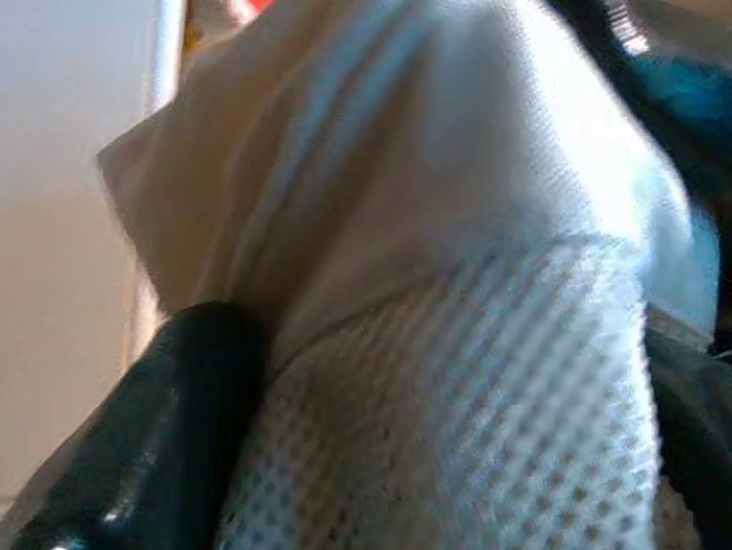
Q: Based on this photo, what's the distance between the spot @ 455,225 and the point at 686,164?
A: Approximately 0.050 m
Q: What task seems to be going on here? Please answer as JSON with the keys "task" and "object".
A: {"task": "handling or grasping a fabric item", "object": "pale fabric item with a mesh section"}
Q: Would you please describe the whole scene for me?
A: This is a blurry close-up of a pale fabric item filling most of the view, with a smooth section above and a mesh-like section full of small holes below. Glossy black gripper fingers are visible at the lower left and right. A plain pale surface is on the left, and some dark and blue items are at the upper right.
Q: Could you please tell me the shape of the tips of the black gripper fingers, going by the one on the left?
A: Rounded and blunt
